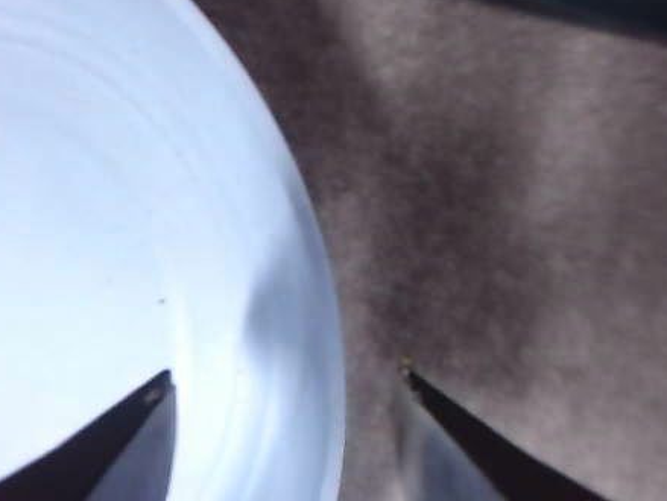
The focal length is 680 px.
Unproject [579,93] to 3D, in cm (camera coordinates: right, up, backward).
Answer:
(4.3, 2.8, -12.5)

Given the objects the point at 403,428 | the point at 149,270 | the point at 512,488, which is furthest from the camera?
the point at 149,270

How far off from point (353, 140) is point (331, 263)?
0.083ft

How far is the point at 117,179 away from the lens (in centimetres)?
14.5

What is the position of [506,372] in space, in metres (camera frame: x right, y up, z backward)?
(0.033, -0.024, -0.135)

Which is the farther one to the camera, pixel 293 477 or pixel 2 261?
pixel 2 261

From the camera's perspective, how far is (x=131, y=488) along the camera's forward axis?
98 millimetres

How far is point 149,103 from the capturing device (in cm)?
13.7

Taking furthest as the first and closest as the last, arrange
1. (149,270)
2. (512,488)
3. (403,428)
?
(149,270), (403,428), (512,488)

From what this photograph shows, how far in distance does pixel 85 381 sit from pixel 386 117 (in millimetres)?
91

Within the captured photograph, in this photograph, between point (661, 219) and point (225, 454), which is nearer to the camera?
point (661, 219)

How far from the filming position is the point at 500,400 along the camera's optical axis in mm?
136

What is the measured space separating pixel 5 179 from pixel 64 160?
17 mm

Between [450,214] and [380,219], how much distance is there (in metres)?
0.014

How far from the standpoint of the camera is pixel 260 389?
0.463 ft

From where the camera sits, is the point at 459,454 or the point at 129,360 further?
the point at 129,360

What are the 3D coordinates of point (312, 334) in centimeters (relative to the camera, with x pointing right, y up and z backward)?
(-0.4, -1.6, -12.6)

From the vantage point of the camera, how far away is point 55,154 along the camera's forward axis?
0.487 feet

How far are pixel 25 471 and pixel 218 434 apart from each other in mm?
63

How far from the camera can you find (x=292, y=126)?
0.460 feet

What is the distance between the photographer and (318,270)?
0.120m

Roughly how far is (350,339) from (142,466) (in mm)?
54

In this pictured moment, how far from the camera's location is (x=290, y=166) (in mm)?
116
